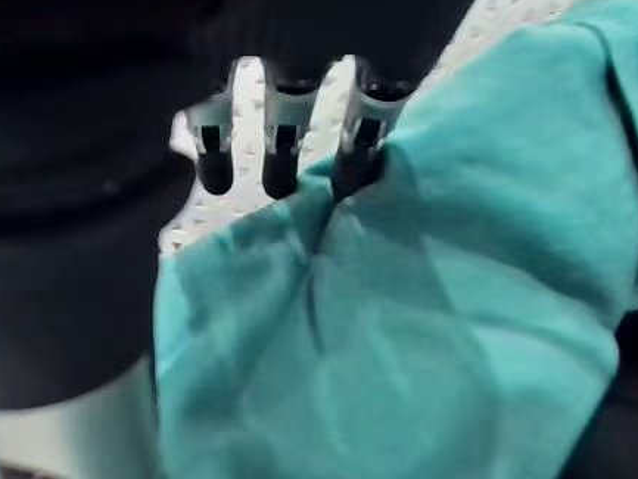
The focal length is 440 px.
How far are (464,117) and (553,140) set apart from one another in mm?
28

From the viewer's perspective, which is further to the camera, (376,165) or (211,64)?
(376,165)

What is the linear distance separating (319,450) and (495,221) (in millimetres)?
85

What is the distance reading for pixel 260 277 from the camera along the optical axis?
134 mm

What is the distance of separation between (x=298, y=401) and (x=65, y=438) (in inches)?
2.78

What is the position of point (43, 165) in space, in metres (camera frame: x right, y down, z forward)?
(-0.029, -0.008, 0.044)

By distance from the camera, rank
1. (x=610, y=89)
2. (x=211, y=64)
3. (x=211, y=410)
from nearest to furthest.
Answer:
(x=211, y=64)
(x=211, y=410)
(x=610, y=89)

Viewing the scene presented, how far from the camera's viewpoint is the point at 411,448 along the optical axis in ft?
0.39

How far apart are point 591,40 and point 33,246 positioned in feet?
0.59

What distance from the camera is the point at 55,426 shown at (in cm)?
6.1

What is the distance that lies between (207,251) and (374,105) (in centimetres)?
6.9

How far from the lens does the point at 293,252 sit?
0.454 ft

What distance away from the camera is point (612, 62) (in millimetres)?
158

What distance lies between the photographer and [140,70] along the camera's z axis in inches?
2.00

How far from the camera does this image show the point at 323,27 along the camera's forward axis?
70 mm

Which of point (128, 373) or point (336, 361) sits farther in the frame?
point (336, 361)

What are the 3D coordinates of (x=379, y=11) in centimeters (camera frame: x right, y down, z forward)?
(0.9, -3.4, 6.7)

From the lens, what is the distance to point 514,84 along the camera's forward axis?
15.6 cm

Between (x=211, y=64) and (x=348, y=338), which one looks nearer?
(x=211, y=64)

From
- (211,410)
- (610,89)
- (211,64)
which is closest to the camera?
(211,64)

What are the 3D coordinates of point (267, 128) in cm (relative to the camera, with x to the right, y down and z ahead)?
(-1.5, -3.2, 13.0)

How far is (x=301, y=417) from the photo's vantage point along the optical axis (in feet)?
0.40

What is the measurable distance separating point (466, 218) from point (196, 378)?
0.309ft
